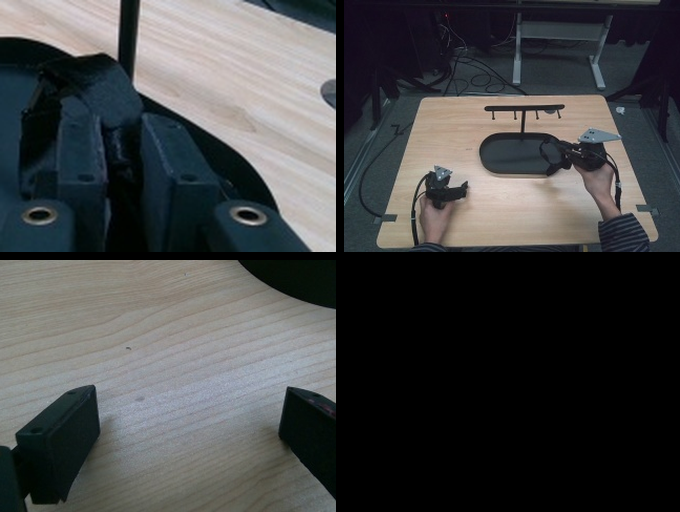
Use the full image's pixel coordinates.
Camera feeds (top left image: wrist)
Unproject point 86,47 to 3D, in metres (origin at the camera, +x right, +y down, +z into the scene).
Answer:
(-0.078, -0.075, 0.397)

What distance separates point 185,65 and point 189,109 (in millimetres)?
58

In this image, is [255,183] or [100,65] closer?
[100,65]

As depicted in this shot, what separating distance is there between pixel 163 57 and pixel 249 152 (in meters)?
0.126

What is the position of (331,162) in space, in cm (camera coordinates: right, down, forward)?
(11.4, 2.6, 33.0)

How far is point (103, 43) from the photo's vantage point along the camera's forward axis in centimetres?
40.5

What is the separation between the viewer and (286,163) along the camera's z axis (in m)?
0.324

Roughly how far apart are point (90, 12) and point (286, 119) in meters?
0.224

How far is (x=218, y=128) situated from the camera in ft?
1.118

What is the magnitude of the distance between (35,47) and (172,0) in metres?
0.183

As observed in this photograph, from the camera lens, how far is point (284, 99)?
1.229 ft

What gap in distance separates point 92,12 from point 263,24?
17.4 cm

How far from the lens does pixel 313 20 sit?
5.493 ft

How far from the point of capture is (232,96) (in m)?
0.370

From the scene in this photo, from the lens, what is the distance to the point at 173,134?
0.317 ft

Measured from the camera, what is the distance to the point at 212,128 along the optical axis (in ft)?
1.115

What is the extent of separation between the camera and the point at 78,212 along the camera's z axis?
0.075 m

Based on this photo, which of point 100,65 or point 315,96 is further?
point 315,96

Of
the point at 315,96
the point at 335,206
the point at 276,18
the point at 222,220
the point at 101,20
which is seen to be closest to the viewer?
the point at 222,220

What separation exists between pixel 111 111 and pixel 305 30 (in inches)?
15.16

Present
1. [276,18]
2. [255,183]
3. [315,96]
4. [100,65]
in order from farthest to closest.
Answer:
[276,18]
[315,96]
[255,183]
[100,65]

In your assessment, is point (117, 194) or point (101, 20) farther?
point (101, 20)

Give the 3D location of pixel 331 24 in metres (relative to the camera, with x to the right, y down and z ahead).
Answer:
(0.572, -0.366, 1.665)
